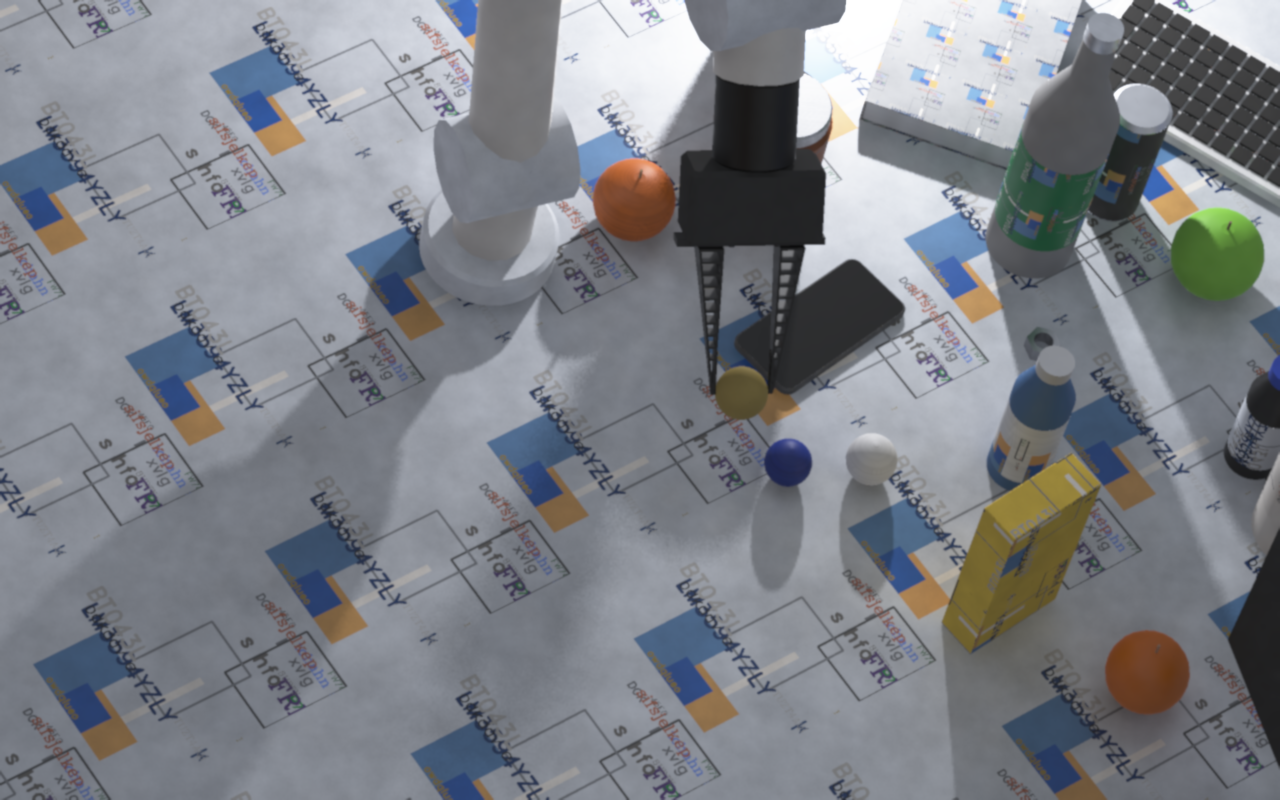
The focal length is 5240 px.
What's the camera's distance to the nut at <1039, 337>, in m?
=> around 4.43 m
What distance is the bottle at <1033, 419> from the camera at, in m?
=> around 4.26 m
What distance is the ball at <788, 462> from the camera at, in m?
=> around 4.29 m
